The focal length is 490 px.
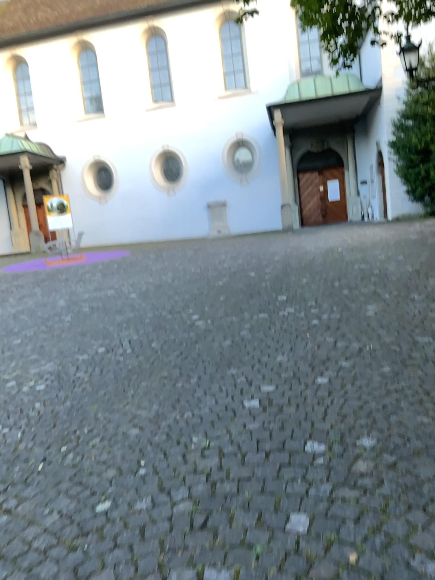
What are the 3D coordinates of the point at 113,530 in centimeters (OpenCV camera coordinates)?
(-43, 104, 204)

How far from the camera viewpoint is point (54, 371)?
4371 mm

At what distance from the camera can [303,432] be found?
2.65 m

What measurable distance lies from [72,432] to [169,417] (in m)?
0.62

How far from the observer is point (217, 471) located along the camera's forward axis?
7.84ft

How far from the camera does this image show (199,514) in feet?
6.78

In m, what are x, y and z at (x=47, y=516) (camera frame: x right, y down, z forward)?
(-0.77, 1.06, 2.20)

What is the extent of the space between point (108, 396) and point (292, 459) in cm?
168

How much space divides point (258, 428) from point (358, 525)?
980 millimetres

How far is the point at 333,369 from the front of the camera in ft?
11.6

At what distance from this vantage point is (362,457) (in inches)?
91.3

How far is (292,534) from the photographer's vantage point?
1867mm

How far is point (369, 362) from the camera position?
11.7 feet

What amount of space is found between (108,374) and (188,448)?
1672 mm

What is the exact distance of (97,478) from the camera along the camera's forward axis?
248cm

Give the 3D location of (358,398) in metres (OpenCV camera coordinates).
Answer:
(0.87, 0.70, 2.97)

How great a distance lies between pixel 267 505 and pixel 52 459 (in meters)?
1.33
